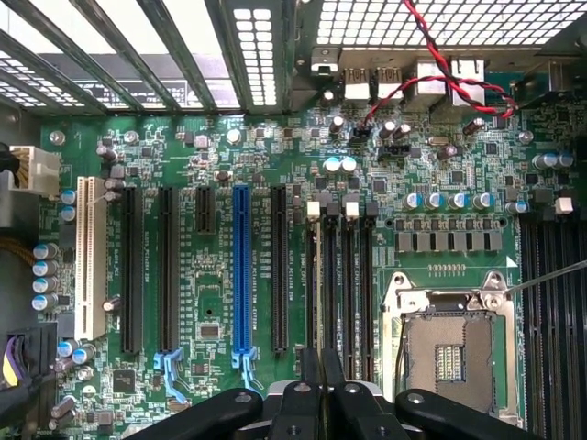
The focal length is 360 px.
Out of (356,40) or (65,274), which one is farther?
(65,274)

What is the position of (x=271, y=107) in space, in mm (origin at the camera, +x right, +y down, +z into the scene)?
(-12, -65, 200)

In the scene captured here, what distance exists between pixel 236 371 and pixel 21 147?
6.40 inches

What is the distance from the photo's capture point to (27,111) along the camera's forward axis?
7.77 inches

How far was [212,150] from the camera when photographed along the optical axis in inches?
8.17

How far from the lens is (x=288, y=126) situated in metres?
0.21

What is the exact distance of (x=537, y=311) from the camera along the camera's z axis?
0.21m

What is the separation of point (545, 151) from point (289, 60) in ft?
0.54

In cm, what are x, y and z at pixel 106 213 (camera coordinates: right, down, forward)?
(-10.4, -0.6, 20.0)

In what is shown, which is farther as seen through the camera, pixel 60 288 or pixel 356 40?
pixel 60 288

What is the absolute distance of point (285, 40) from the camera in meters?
0.13

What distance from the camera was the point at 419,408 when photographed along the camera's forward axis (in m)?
0.10

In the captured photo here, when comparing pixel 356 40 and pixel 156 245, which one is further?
pixel 156 245

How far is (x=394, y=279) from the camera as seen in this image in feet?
0.68

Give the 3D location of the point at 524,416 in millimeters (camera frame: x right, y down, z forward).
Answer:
(132, 110, 203)

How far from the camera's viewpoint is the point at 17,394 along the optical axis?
0.15m

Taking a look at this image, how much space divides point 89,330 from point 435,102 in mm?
221

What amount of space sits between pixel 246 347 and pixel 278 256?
52 mm

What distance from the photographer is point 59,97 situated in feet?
0.60

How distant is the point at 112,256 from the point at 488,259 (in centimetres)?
21.5

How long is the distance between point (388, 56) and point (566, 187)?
0.437 feet
